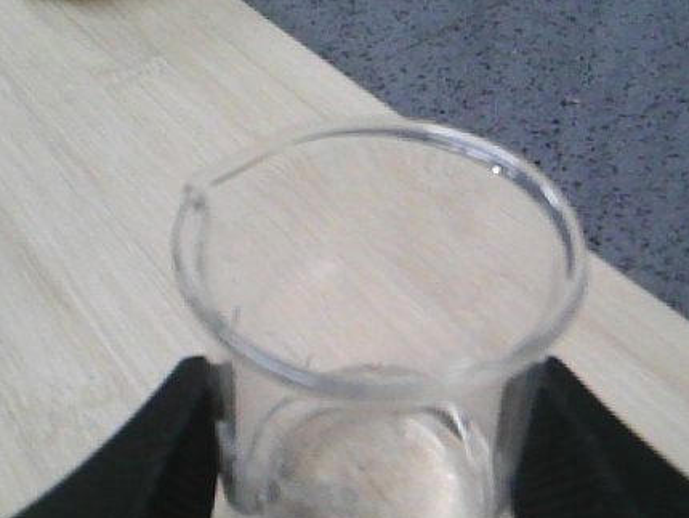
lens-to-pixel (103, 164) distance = 19.7 centimetres.
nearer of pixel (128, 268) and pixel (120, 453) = Pixel (120, 453).
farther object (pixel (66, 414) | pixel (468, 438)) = Pixel (66, 414).
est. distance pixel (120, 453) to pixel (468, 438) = 5.1 centimetres.
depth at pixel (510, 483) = 11.4 centimetres.
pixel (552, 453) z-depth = 9.9 centimetres.
